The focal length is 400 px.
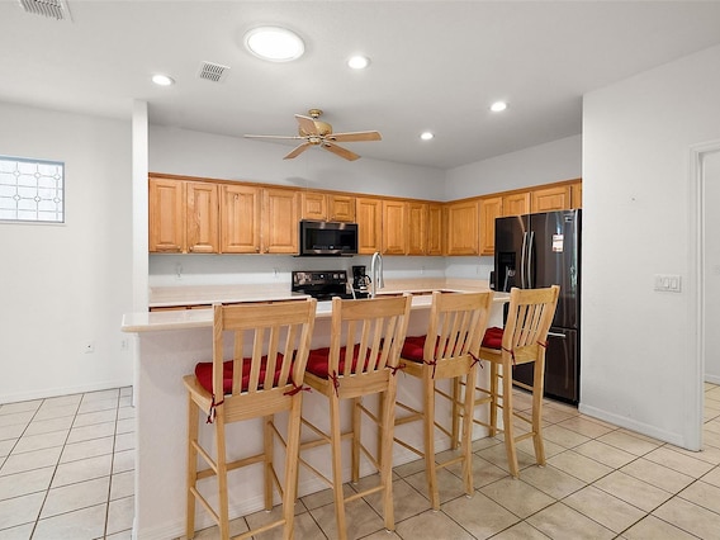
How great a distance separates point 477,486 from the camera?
236cm

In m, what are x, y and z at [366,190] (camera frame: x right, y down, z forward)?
(0.10, -1.11, 5.61)

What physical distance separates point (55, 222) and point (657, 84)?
17.5 feet

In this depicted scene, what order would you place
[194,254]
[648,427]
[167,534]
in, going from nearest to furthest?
[167,534] < [648,427] < [194,254]

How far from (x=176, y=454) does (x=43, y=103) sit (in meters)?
3.60

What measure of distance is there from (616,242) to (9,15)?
443 cm

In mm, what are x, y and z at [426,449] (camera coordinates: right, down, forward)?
(352, 951, 2125)

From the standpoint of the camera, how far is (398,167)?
5924 mm

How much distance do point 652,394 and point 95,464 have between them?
3.95 meters

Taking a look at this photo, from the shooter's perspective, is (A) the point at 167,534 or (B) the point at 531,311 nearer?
(A) the point at 167,534

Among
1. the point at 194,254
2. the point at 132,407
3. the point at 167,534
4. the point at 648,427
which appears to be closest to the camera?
the point at 167,534

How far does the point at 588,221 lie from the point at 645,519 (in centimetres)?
223

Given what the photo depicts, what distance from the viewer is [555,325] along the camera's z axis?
12.4 ft

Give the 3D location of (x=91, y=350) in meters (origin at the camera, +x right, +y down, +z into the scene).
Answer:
(-2.71, 0.81, 4.00)

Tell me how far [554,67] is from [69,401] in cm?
507

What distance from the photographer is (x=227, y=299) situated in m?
4.44

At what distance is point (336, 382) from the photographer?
1.82 m

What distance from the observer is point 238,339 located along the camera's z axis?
4.79ft

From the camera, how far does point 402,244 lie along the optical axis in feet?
18.5

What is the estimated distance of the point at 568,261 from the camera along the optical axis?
12.0 ft

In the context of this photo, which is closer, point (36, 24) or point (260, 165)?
point (36, 24)

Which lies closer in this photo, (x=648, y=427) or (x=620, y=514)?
(x=620, y=514)

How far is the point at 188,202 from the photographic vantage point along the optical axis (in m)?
4.14
